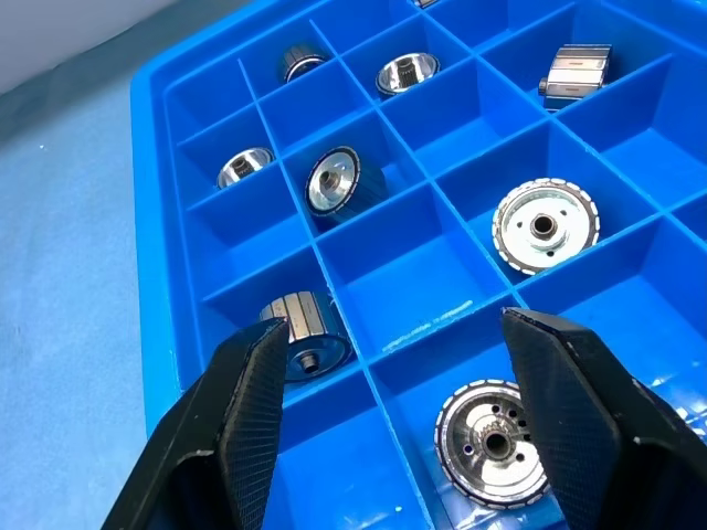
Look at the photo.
Query: Has the spot at (512, 237) got more than 30 centimeters of space between it and the camera? (yes/no)
Result: No.
Query: Depth reading at the spot at (278, 36)?
Result: That's 26.5 centimeters.
Query: When you look at this photo, can you tell me which of the two, the spot at (513, 457) or the spot at (329, 454), is positioned farther away from the camera that took it?
Result: My answer is the spot at (329, 454).
Query: What's farther from the viewpoint: the spot at (181, 316) or the spot at (204, 443)?
Result: That's the spot at (181, 316).
Query: Find the depth of the spot at (647, 410).
Result: Its depth is about 6.5 centimeters.
Query: Roughly how far is the spot at (647, 410) from the spot at (512, 237) in the actual scene?
Result: About 10.3 centimeters apart.
Query: Compute the norm of the vector from the spot at (513, 457) to the spot at (204, 443).
Result: Best guess: 9.9 centimeters.
